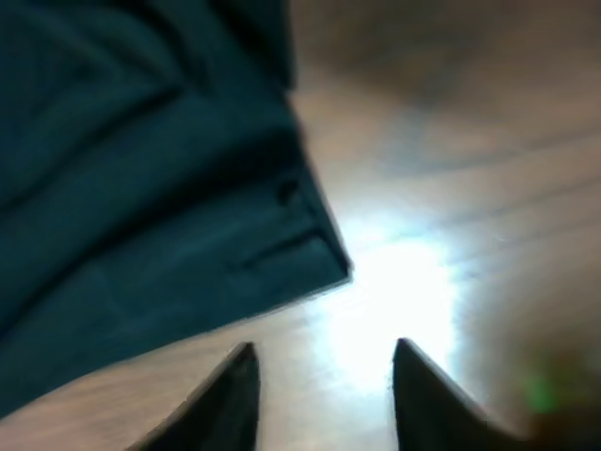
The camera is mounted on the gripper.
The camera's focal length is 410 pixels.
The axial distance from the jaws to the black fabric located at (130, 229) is 4.5 in.
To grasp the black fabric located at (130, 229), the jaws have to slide left.
